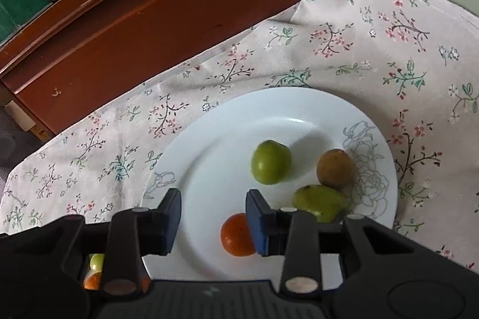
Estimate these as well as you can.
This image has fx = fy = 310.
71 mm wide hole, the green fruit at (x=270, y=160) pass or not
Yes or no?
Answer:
Yes
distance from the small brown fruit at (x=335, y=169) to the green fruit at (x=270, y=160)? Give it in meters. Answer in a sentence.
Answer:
The distance separating the small brown fruit at (x=335, y=169) and the green fruit at (x=270, y=160) is roughly 0.048 m.
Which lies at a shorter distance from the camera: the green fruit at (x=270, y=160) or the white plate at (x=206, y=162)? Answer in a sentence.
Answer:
Checking the green fruit at (x=270, y=160) against the white plate at (x=206, y=162), the one with less depth is the green fruit.
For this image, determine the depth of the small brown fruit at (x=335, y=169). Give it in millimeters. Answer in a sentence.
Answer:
Relative to the camera, the small brown fruit at (x=335, y=169) sits at a depth of 188 mm.
